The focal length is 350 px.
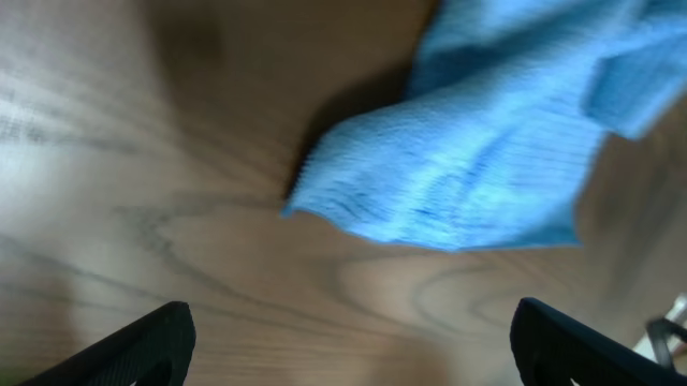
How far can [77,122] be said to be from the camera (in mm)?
134

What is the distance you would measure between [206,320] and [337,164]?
125 millimetres

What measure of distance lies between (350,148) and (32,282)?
15.4 centimetres

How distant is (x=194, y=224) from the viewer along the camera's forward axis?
0.175 meters

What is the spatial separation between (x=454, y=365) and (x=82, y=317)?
0.359 meters

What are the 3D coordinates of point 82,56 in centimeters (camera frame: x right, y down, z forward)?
(-9.6, -5.0, 12.5)

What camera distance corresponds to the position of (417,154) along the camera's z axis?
18.0cm

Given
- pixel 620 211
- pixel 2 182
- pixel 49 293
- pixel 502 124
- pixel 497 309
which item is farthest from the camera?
pixel 620 211

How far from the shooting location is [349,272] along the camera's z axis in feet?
0.792

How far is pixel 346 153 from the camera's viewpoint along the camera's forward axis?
165 millimetres

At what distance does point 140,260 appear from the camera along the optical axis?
171mm

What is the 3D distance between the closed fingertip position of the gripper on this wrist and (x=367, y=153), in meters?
0.091

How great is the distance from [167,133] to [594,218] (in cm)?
41.7

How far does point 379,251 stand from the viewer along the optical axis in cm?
24.6

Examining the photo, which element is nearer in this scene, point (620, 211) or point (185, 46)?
point (185, 46)

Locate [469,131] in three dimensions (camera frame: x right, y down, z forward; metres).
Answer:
(0.065, -0.033, 0.183)

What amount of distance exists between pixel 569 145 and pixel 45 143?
1.100 feet

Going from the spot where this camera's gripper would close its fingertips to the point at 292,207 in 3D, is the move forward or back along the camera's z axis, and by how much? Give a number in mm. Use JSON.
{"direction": "forward", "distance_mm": 91}

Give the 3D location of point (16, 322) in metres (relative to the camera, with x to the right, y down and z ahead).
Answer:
(-0.151, 0.059, 0.158)

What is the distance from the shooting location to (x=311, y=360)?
0.269m

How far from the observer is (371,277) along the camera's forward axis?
25.5 centimetres

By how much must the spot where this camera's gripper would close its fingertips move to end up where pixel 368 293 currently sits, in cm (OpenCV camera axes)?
(1.8, 4.1, 16.6)

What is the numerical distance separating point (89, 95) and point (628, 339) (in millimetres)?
943

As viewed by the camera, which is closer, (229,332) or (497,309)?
(229,332)

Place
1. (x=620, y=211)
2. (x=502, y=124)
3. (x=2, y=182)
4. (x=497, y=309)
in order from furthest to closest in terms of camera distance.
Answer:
(x=620, y=211) > (x=497, y=309) > (x=502, y=124) > (x=2, y=182)

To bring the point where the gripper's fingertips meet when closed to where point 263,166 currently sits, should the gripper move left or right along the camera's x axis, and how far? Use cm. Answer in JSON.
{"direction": "left", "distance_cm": 4.1}

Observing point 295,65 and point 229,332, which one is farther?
point 229,332
